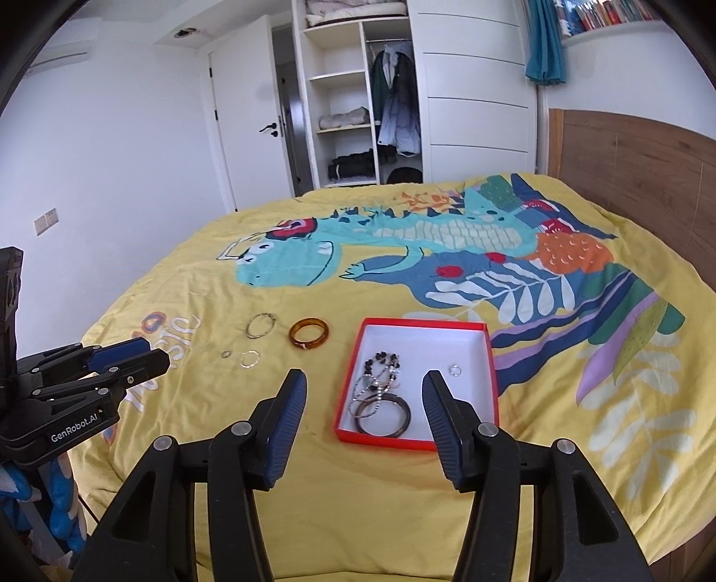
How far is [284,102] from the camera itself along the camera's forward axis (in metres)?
1.578

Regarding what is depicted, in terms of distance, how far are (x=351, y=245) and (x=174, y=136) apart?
204.9 cm

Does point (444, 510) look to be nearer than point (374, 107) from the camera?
Yes

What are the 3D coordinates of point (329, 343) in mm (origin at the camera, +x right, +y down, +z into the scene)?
(-62, 67, 481)

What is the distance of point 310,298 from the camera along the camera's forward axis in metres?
0.593

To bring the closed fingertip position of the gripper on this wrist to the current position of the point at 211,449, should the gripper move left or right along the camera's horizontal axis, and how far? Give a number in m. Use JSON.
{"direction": "left", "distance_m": 0.046}

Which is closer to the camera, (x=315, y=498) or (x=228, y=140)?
(x=315, y=498)

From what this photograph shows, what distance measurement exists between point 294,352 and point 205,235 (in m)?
0.954

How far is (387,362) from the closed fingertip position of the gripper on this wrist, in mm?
305

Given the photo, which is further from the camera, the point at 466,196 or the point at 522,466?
the point at 466,196

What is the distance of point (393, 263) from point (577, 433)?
533 mm

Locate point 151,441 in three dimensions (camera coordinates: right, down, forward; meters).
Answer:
(-0.349, 0.222, 0.309)

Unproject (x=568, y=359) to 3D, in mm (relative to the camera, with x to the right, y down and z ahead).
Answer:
(328, 87, 349)

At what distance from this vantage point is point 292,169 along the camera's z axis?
1864 millimetres

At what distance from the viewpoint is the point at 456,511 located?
0.735 ft

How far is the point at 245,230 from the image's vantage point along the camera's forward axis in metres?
1.054

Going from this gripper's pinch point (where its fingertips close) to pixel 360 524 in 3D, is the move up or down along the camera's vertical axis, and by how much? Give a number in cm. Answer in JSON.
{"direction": "down", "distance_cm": 20.4}

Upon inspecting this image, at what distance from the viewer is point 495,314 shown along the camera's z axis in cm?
47.6

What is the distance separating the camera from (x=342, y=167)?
5.515 ft

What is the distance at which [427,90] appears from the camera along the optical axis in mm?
1181

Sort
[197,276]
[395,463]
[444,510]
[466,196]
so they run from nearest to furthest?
[444,510]
[395,463]
[197,276]
[466,196]

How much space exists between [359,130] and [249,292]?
63.42 inches

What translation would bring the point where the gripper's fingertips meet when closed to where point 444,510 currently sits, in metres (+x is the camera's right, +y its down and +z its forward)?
(0.085, 0.185, 0.099)

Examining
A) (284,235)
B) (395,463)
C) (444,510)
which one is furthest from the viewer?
(284,235)

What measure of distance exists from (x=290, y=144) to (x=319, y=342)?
1.873m

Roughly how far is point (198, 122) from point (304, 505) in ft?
9.082

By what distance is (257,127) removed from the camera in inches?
65.92
